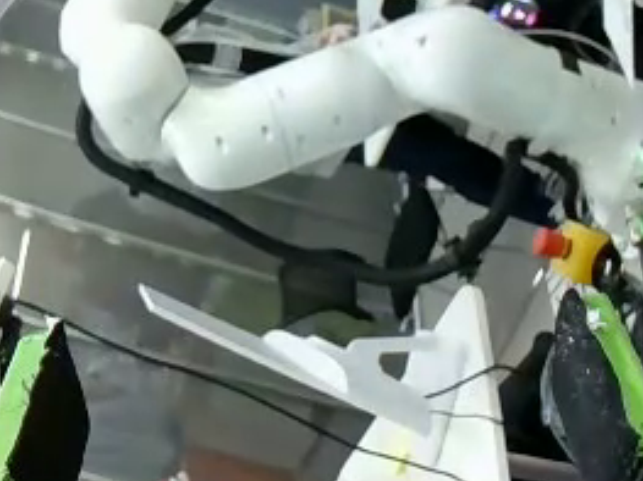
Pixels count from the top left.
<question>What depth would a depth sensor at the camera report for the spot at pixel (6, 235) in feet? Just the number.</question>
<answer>11.8</answer>
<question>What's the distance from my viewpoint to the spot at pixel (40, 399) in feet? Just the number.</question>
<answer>0.4</answer>
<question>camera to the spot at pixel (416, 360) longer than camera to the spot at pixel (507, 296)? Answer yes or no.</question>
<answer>No.</answer>
